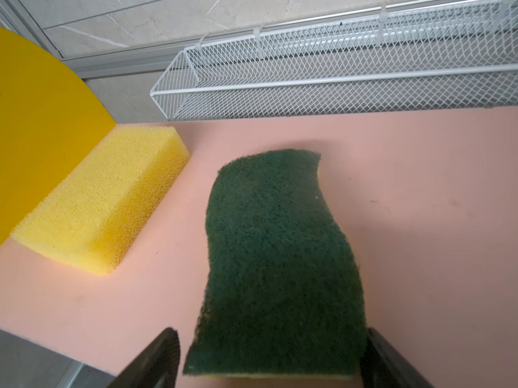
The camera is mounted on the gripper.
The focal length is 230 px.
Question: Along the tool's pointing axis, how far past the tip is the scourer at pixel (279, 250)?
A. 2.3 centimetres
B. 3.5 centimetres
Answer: A

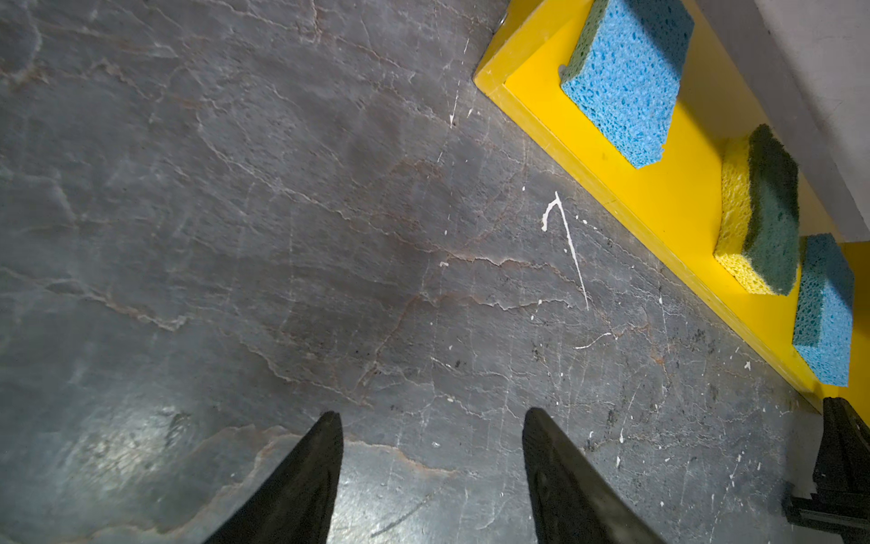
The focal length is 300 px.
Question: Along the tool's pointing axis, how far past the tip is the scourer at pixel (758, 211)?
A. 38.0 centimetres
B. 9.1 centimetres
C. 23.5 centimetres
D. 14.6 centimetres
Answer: D

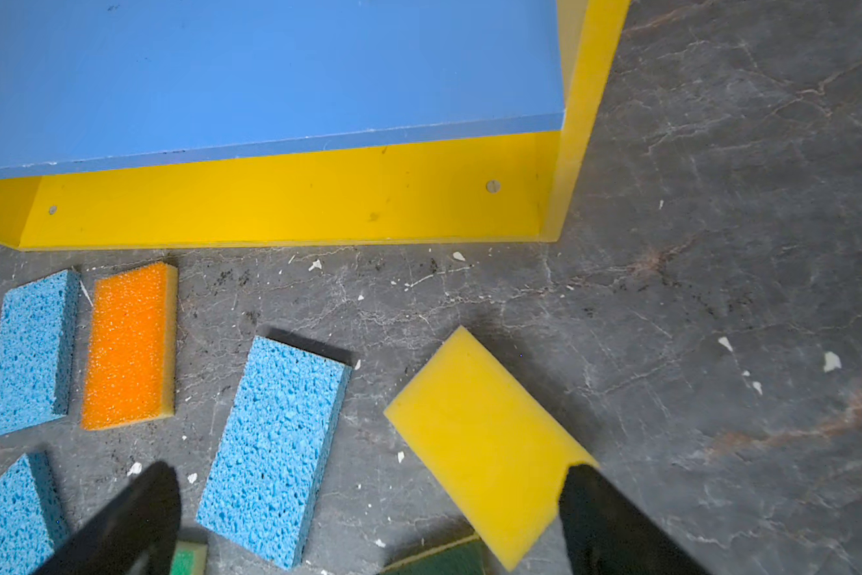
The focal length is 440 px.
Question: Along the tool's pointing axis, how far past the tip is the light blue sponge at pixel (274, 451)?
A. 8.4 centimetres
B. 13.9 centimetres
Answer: B

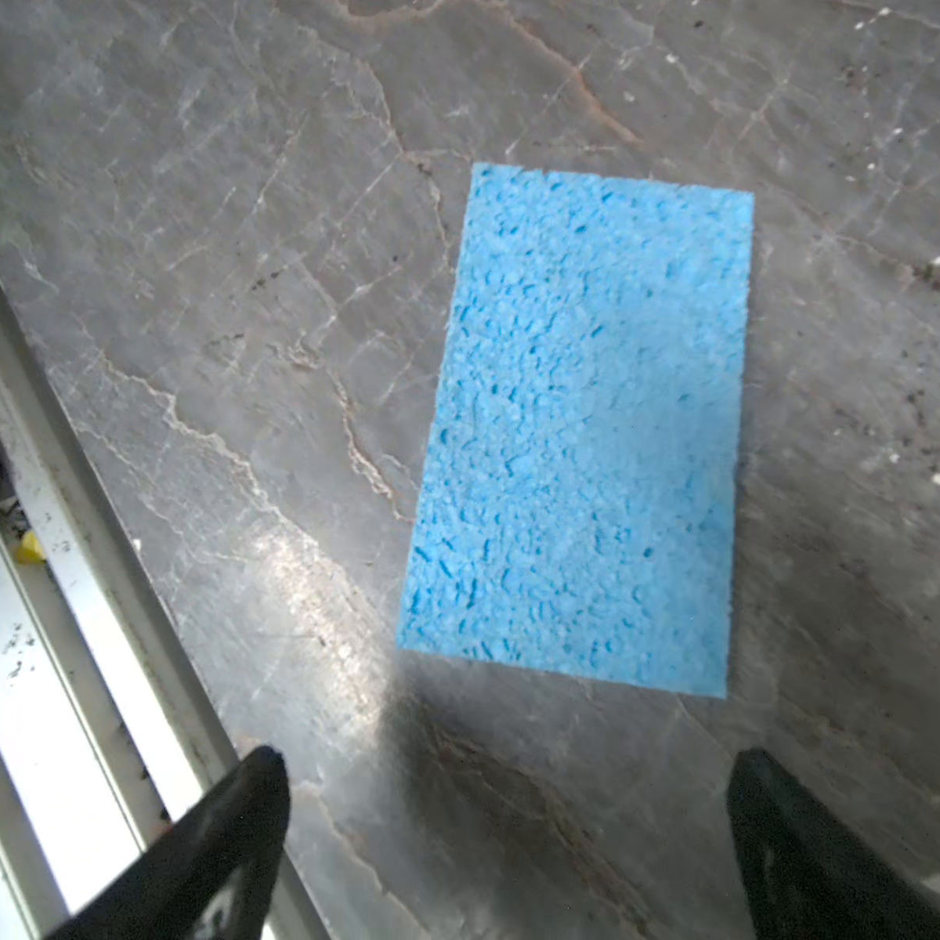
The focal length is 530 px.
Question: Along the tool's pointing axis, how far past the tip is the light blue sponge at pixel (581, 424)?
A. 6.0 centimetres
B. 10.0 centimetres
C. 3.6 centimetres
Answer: A

